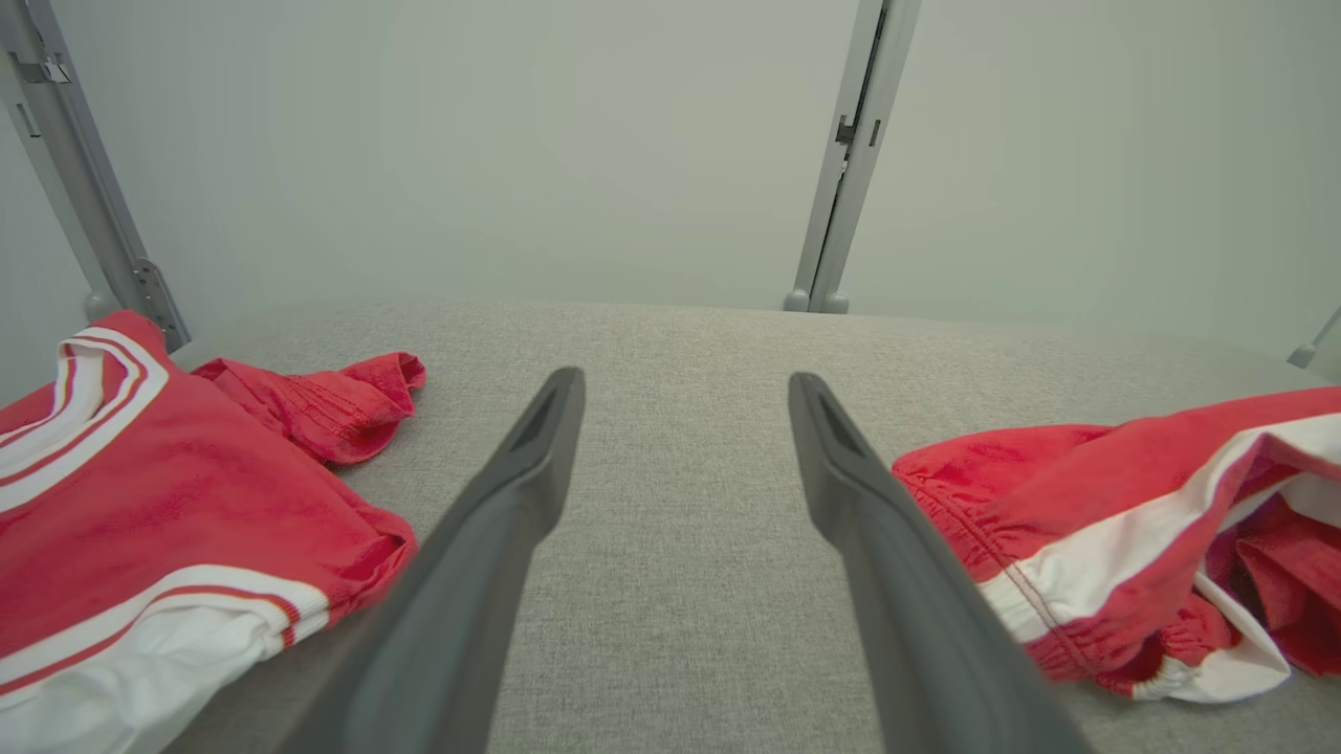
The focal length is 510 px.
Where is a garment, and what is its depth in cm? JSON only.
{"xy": [1143, 532], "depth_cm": 17.6}
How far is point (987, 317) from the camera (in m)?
0.848
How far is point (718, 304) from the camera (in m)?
0.821
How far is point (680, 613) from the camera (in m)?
0.204
